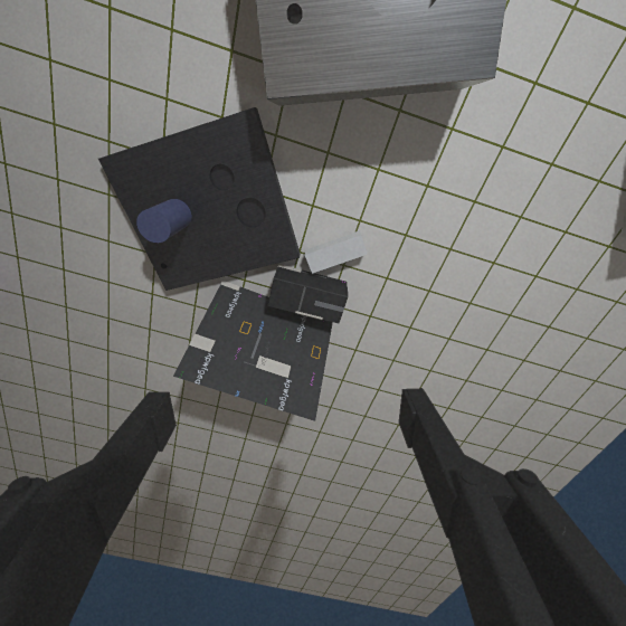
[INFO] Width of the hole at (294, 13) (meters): 0.009
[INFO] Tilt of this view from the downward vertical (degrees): 28
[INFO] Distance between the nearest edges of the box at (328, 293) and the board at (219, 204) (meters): 0.004
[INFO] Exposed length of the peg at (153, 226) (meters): 0.043
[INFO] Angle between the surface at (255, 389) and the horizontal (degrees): 69
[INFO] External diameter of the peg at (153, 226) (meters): 0.025
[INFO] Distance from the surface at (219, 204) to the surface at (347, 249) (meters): 0.115
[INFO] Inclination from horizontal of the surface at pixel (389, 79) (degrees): 0
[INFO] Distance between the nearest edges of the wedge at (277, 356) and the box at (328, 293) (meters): 0.009
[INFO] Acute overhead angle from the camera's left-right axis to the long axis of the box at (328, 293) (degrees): 14
